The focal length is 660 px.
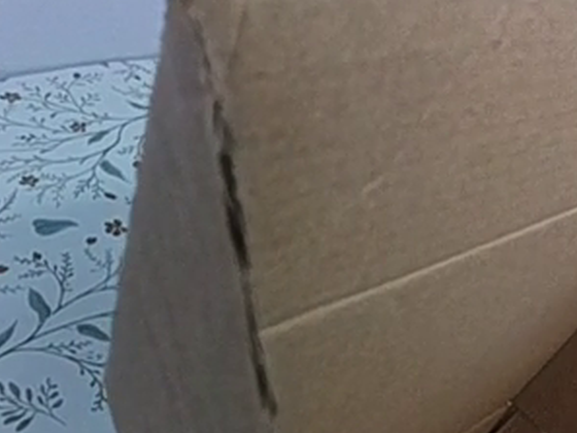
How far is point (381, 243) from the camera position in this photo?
103mm

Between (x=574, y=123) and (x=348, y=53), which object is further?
(x=574, y=123)

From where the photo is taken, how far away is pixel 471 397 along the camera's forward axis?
0.788 feet

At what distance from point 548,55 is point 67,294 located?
364 mm

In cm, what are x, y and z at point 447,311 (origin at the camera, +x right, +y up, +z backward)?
(3.6, -2.1, -14.7)

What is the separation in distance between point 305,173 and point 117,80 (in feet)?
1.941

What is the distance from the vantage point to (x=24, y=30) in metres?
0.567

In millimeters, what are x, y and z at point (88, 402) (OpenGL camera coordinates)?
(-111, -104, -348)

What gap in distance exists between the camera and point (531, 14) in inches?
3.42

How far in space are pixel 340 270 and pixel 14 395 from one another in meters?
0.297

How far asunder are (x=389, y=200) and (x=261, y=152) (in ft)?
0.104

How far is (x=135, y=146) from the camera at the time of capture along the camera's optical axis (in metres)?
0.553

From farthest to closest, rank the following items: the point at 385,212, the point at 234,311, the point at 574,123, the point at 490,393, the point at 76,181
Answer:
the point at 76,181
the point at 490,393
the point at 574,123
the point at 385,212
the point at 234,311

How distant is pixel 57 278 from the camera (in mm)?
412

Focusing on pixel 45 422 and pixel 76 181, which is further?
pixel 76 181

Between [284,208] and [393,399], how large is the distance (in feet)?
0.360

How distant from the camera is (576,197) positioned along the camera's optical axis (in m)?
0.150

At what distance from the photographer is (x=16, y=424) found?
1.056ft

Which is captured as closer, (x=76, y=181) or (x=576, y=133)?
(x=576, y=133)

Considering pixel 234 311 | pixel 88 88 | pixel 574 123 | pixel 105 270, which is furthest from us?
pixel 88 88

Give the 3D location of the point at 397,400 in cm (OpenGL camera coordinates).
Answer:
(3.1, -5.0, -17.6)

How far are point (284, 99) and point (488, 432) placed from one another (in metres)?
0.323

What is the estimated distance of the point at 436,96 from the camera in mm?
85
